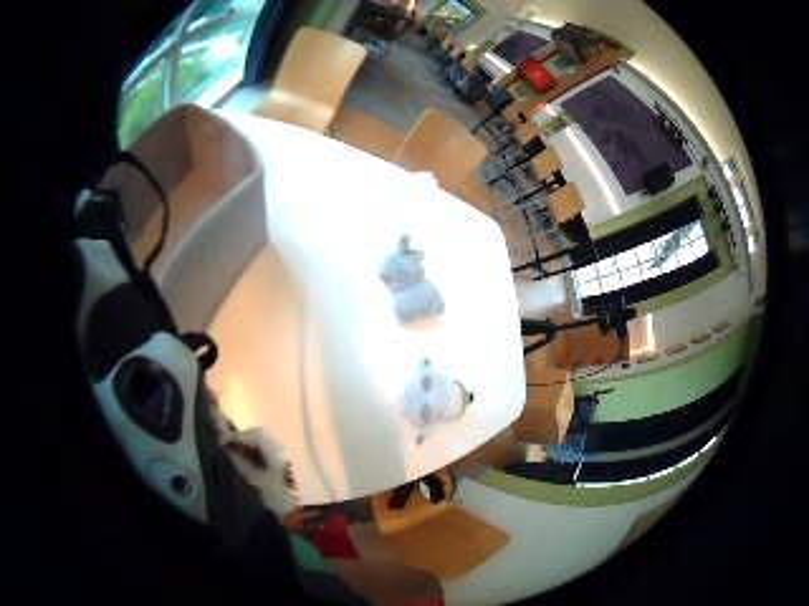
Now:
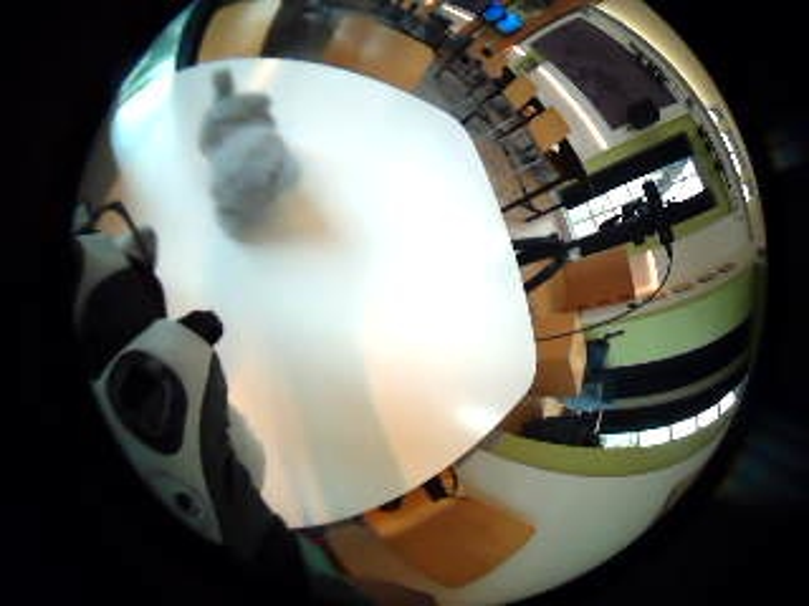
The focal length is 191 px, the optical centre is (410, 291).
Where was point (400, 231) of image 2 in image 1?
[462, 327]
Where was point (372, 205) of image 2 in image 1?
[451, 313]
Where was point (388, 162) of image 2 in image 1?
[458, 282]
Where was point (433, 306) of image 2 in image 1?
[471, 367]
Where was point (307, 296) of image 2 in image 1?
[426, 361]
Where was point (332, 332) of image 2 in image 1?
[434, 377]
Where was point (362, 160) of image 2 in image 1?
[447, 283]
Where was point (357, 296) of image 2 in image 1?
[443, 361]
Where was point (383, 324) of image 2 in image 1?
[451, 374]
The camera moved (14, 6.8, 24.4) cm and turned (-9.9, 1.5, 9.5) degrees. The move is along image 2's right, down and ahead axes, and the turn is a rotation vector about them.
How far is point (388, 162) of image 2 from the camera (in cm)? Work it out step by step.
Match in image 1: (458, 282)
Lens distortion: too large to triangulate
Depth ≈ 25.9 cm
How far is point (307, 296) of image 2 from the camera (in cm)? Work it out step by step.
Match in image 1: (426, 361)
Lens distortion: too large to triangulate
Depth ≈ 16.8 cm
